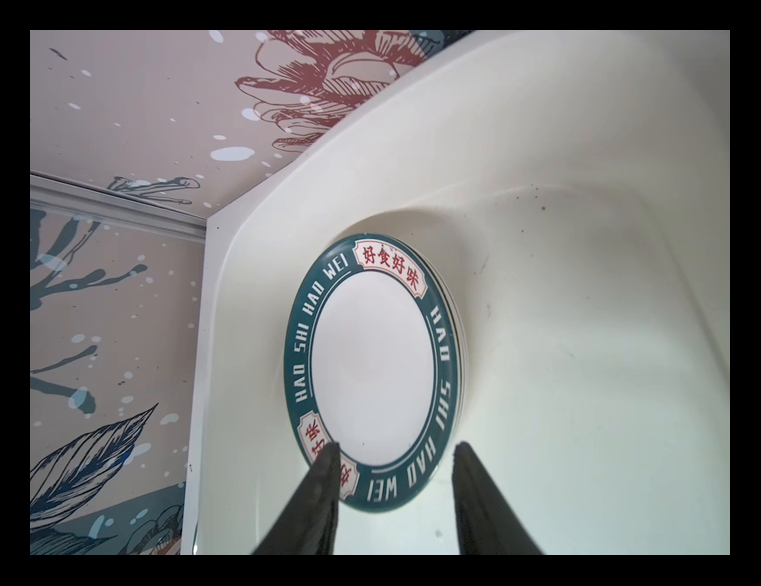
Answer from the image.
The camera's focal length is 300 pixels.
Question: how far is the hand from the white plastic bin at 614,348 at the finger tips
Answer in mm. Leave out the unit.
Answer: 121

